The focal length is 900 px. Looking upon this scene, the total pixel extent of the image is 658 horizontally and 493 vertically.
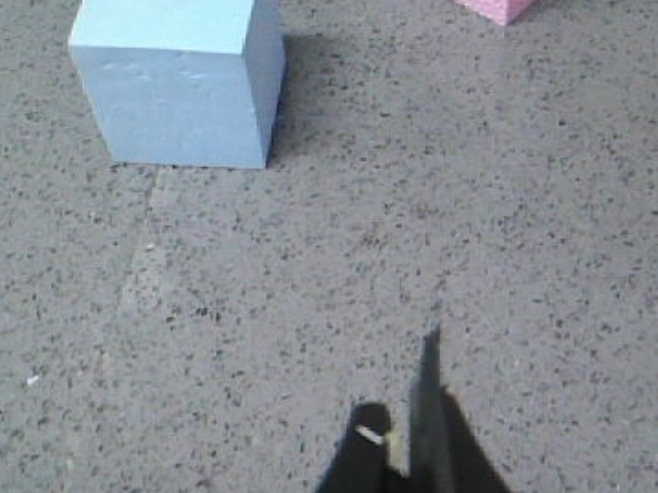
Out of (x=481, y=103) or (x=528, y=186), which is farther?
(x=481, y=103)

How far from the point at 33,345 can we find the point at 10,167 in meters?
0.08

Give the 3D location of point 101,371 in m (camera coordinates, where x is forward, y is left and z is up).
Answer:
(0.301, 0.074, -0.040)

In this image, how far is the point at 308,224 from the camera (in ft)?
1.08

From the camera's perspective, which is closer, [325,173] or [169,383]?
[169,383]

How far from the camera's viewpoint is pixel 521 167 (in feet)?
1.10

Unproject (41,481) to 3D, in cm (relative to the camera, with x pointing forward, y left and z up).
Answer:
(28.2, 8.6, -7.0)

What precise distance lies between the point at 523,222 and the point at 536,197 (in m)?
0.01

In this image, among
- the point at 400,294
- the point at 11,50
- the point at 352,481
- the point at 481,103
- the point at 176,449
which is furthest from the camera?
the point at 11,50

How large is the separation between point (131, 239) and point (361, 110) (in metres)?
0.10

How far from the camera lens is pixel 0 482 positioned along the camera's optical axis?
28.3 centimetres

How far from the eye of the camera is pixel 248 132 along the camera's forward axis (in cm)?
32.9

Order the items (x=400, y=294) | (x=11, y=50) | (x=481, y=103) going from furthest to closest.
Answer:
(x=11, y=50) > (x=481, y=103) > (x=400, y=294)

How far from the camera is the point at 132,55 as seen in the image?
0.997ft

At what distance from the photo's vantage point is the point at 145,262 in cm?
32.4

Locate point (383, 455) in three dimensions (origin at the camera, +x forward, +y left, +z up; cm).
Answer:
(9.8, -0.6, -2.2)

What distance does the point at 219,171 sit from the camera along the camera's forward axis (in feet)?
1.14

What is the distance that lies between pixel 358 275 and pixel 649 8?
0.18m

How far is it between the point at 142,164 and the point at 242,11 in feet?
0.25

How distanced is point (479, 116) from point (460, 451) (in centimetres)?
26.9

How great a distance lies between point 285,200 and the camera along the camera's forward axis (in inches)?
13.23

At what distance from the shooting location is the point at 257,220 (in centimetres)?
33.2
